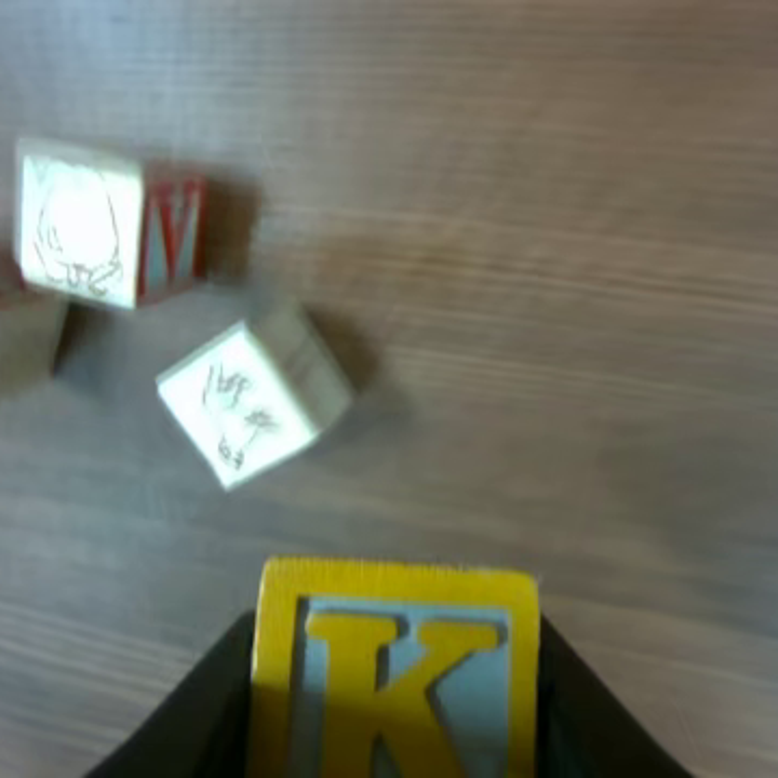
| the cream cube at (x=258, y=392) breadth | 0.04 meters |
